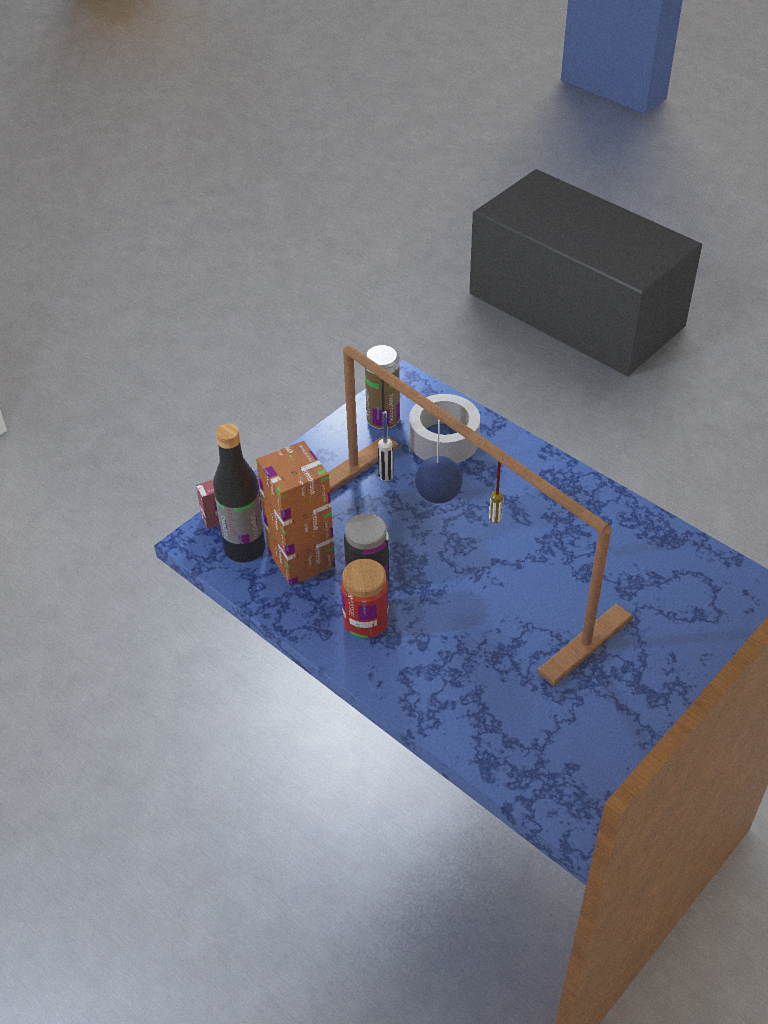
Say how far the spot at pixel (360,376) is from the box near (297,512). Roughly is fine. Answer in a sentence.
The spot at pixel (360,376) and the box near (297,512) sit about 1.4 m from each other.
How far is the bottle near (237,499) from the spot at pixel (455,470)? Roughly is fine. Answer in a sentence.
The straight-line distance between the bottle near (237,499) and the spot at pixel (455,470) is 0.3 m.
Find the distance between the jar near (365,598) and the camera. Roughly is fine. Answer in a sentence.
Looking through the camera, the jar near (365,598) is about 1.6 m away.
